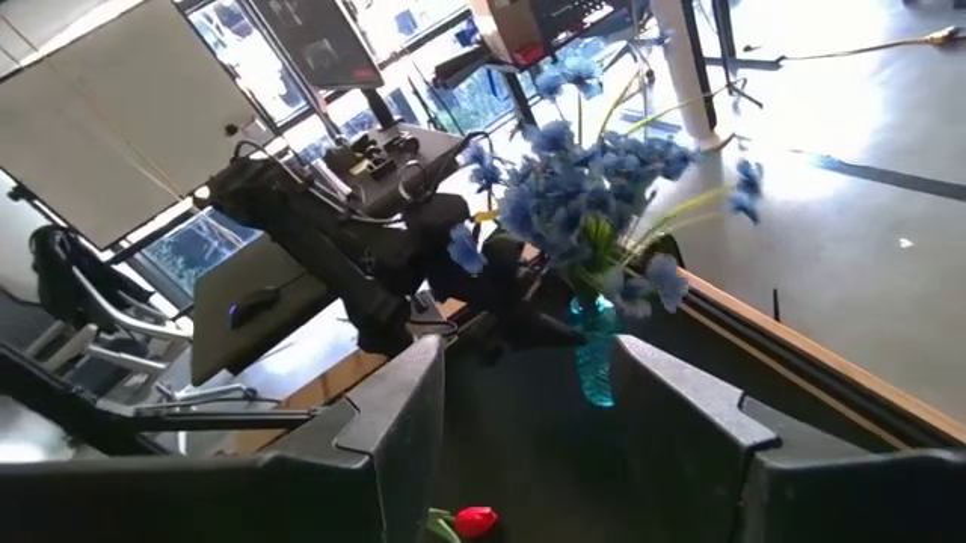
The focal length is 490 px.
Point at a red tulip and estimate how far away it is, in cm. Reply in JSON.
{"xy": [474, 521], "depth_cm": 52.7}
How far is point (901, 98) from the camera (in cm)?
210.8
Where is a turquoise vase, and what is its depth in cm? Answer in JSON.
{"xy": [595, 319], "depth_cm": 50.5}
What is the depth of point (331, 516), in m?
0.045
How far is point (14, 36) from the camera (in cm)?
234.0
